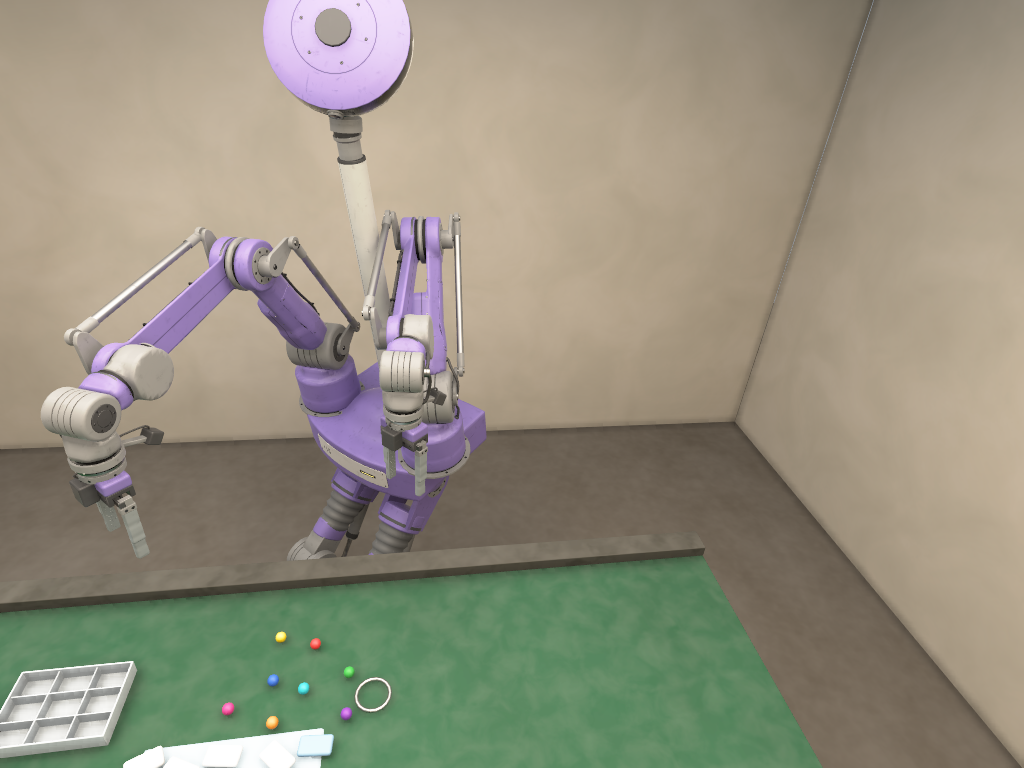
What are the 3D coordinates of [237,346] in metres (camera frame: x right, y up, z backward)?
(-1.110, 0.152, -2.403)

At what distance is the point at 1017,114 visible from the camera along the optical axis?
1.64 meters

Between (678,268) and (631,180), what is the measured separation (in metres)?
0.45

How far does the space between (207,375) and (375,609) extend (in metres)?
1.73

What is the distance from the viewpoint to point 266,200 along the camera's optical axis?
2131 millimetres

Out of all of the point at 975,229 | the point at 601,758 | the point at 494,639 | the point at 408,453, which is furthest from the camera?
the point at 975,229

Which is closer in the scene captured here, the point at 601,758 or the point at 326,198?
the point at 601,758

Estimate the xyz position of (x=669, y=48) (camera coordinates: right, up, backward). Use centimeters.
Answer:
(55.4, 117.9, -208.8)

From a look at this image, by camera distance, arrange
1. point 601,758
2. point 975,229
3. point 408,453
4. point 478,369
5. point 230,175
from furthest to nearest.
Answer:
point 478,369 → point 230,175 → point 975,229 → point 408,453 → point 601,758

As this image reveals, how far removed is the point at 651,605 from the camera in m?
1.16

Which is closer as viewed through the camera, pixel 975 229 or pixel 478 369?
pixel 975 229

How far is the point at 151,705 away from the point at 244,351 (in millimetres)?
1702

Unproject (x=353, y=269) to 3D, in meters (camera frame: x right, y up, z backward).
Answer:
(-0.618, 0.446, -2.316)

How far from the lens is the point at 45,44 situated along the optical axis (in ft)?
5.89

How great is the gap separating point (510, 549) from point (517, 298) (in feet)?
4.76

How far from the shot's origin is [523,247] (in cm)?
238.4

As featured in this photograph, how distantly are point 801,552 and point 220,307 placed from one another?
2450 mm

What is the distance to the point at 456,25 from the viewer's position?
1946 mm

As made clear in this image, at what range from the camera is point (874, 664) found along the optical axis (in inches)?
75.28

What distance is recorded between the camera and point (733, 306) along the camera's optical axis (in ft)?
8.85

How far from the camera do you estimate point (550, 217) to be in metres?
2.34

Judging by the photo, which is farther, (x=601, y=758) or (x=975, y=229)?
(x=975, y=229)

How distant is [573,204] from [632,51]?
0.55m
